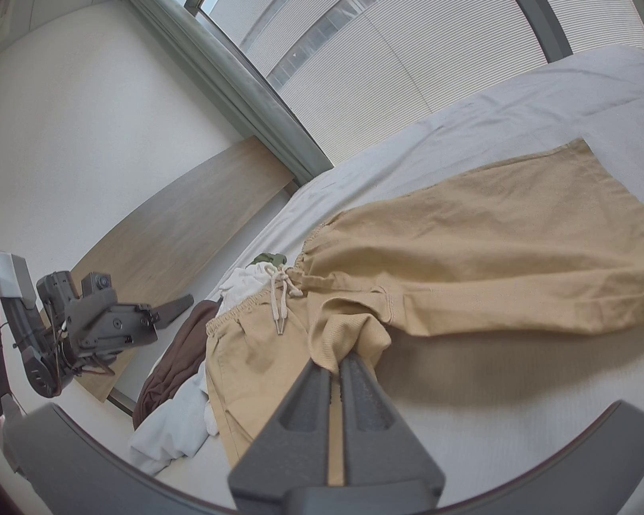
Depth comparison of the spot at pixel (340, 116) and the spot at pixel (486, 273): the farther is the spot at pixel (340, 116).
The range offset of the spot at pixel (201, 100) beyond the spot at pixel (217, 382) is 0.765 m.
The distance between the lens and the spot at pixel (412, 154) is 0.446 m.
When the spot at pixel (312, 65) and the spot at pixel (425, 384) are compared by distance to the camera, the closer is the spot at pixel (425, 384).
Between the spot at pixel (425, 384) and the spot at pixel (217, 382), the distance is 0.259 m.
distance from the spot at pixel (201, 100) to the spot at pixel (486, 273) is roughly 1.631 m
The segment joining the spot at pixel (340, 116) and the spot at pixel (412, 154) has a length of 0.791 m.
